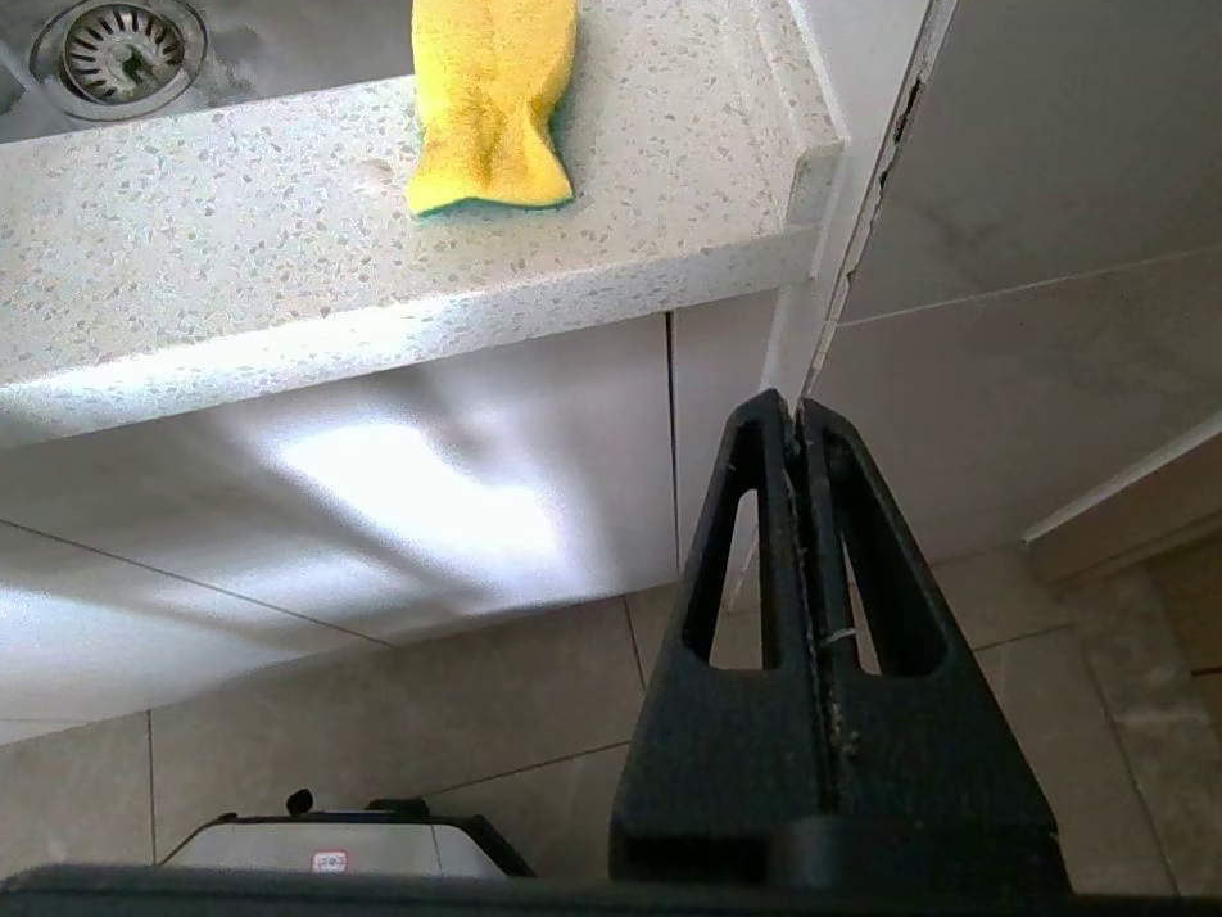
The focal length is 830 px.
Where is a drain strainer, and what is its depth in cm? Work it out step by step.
Location: (118, 54)
Endpoints: (31, 56), (203, 56)
Size in pixels = 203 − 31 = 172 px
Real size ≈ 12.8 cm
Distance from the camera = focal length × real size / size in pixels = 830 × 12.8 / 172 = 61.8 cm
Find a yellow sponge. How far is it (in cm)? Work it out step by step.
Location: (494, 39)
Endpoints: (417, 101), (554, 104)
Size in pixels = √((554 − 417)² + (104 − 101)²) = 137 px
Real size ≈ 5.1 cm
Distance from the camera = focal length × real size / size in pixels = 830 × 5.1 / 137 = 30.9 cm
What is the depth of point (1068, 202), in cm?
30.6
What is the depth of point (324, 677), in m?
1.137
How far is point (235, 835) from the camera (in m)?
0.827
